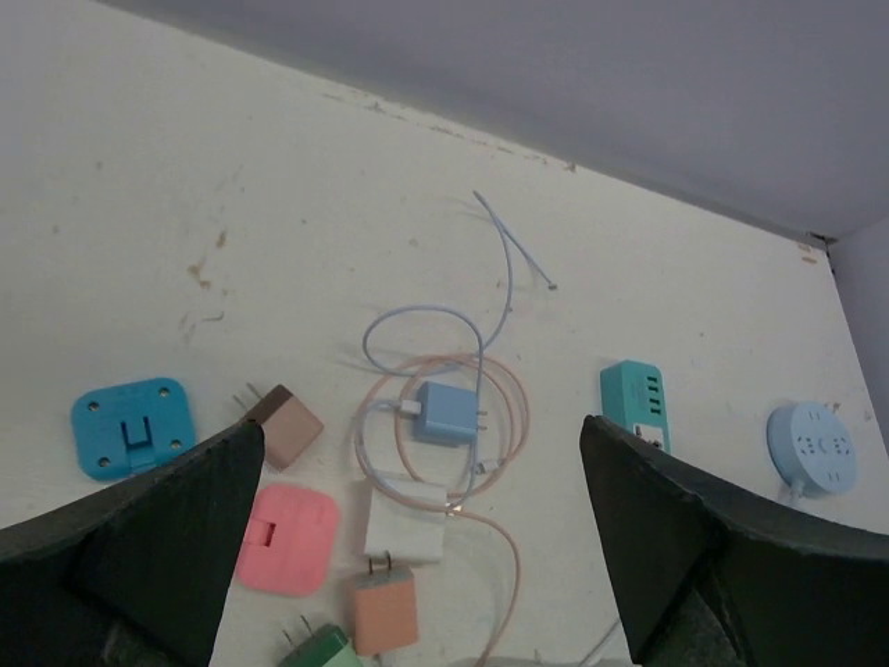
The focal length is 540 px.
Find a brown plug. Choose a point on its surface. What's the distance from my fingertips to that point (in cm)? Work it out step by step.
Where the fingertips would meet: at (423, 427), depth ≈ 14.8 cm
Brown plug: at (285, 424), depth ≈ 36.3 cm
Forward = object depth − fingertip depth = 36.3 − 14.8 = 21.5 cm
Right of the fingertips ≈ -10.5 cm
Down from the fingertips ≈ 3.4 cm
Total distance = √(forward² + right² + down²) = √(21.5² + (-10.5)² + 3.4²) = 24.2 cm
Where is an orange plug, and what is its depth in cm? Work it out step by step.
Position in the image: (385, 612)
Edges: (354, 615), (417, 609)
Size in the image = √((417 − 354)² + (615 − 609)²) = 63 px
Real size ≈ 4.1 cm
Distance = focal length × real size ÷ size in the image = 540 × 4.1 ÷ 63 = 35.1 cm
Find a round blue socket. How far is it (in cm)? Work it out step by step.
Position in the image: (820, 448)
Edges: (804, 402), (819, 496)
Size in the image = √((819 − 804)² + (496 − 402)²) = 95 px
Real size ≈ 9.9 cm
Distance = focal length × real size ÷ size in the image = 540 × 9.9 ÷ 95 = 56.3 cm
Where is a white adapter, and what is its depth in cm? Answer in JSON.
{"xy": [406, 521], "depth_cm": 36.6}
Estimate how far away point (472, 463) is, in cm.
43.4
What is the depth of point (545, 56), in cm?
53.1
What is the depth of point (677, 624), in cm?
9.0
